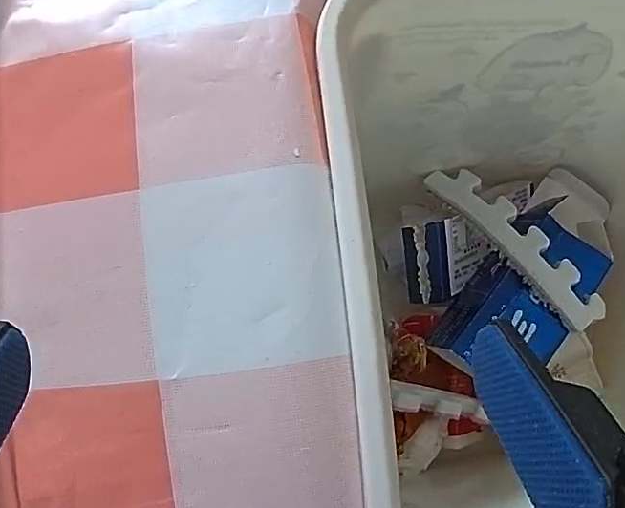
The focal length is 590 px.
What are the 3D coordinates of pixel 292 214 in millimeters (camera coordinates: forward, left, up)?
(167, 6, 11)

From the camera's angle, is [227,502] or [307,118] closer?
[227,502]

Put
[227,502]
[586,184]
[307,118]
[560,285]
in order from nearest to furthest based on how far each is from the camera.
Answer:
[227,502] < [307,118] < [560,285] < [586,184]

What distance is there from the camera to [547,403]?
0.088 m

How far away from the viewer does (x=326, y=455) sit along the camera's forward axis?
152mm

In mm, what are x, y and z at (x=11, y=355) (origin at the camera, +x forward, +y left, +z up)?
(99, 55, -21)

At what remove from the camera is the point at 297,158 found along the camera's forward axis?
0.562 feet

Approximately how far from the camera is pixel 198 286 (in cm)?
16.2

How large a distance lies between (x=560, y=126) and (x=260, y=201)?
8.94 inches

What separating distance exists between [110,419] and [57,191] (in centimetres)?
7.0

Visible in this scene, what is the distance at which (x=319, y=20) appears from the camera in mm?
186

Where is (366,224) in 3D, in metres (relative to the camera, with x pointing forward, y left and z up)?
(0.168, -0.015, 0.008)

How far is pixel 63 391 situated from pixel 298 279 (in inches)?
2.92

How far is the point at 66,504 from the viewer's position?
0.146m

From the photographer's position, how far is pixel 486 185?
0.379 meters

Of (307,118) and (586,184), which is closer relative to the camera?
(307,118)

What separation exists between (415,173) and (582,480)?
0.966 feet

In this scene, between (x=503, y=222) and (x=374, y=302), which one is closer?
(x=374, y=302)

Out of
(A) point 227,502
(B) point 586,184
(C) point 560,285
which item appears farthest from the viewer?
(B) point 586,184

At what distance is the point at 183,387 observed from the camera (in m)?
0.155

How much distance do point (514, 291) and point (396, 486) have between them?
0.708ft

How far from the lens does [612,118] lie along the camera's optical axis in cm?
30.7

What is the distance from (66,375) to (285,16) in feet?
0.436
